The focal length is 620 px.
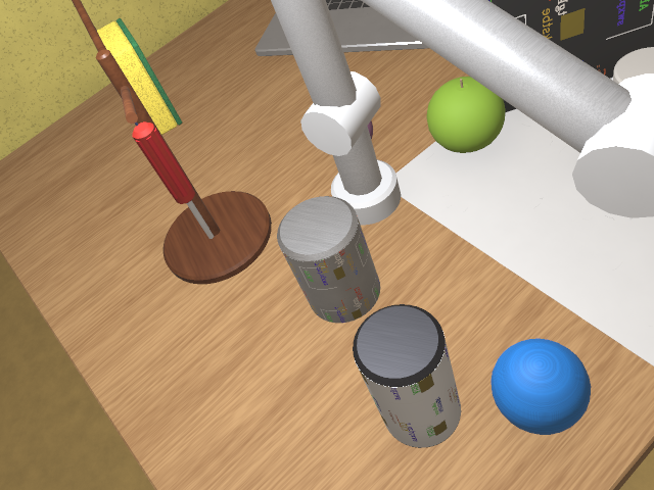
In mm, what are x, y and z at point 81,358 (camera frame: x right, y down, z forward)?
(-266, 123, 668)

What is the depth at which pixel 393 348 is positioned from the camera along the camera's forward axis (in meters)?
0.438

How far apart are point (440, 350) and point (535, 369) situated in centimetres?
7.9

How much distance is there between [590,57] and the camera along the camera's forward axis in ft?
2.269

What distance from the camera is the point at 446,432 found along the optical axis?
499mm

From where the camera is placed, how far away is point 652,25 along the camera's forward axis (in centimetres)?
67.4

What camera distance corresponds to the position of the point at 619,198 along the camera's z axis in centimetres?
35.5

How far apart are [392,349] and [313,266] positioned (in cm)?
12.5

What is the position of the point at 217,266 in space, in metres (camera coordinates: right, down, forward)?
(-0.120, 0.024, 0.680)

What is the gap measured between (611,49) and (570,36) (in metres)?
0.058

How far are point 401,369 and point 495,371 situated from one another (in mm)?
98

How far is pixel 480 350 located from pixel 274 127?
16.72 inches

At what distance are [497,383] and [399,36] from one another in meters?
0.550

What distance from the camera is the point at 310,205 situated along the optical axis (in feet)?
1.849

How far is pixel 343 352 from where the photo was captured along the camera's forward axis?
23.16 inches

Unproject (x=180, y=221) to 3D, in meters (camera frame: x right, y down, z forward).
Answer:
(-0.175, -0.029, 0.741)

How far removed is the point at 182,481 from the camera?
0.550 m

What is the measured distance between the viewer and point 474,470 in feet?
1.616
